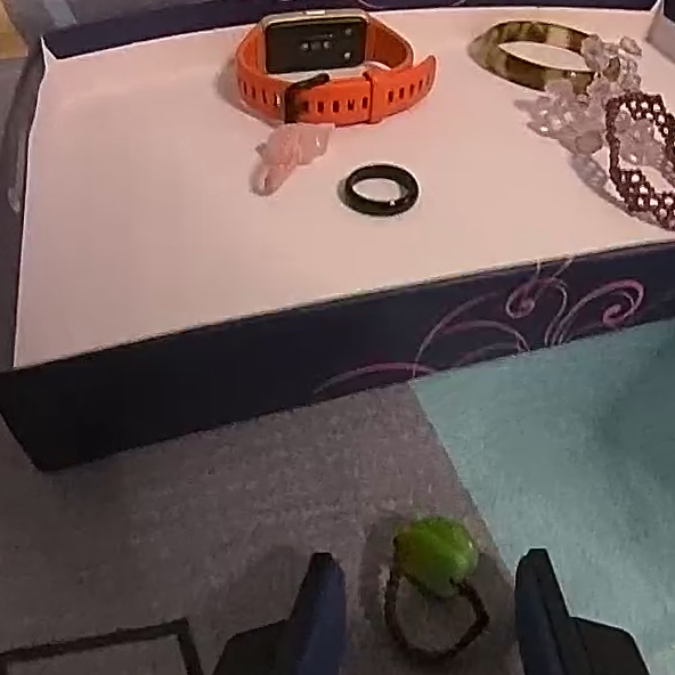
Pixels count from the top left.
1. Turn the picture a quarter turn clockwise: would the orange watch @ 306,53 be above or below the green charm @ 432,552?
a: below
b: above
b
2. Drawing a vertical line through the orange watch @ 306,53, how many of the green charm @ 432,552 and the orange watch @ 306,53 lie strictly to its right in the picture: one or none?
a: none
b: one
b
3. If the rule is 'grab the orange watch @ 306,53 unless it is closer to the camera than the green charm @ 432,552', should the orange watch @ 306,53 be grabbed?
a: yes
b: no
a
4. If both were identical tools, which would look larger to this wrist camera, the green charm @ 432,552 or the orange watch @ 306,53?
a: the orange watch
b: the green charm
b
